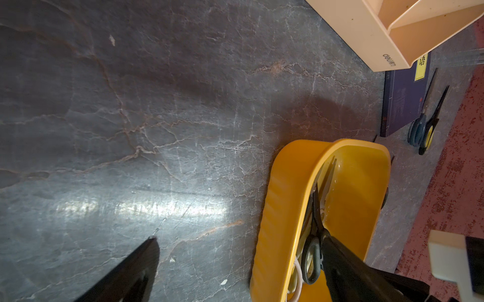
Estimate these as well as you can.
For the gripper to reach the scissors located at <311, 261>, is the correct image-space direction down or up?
down

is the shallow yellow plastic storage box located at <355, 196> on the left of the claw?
no

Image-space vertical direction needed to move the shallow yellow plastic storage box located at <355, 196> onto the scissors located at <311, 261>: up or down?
down

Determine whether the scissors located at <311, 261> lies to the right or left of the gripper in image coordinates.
right

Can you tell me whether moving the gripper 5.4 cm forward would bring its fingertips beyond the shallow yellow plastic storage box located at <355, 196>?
no

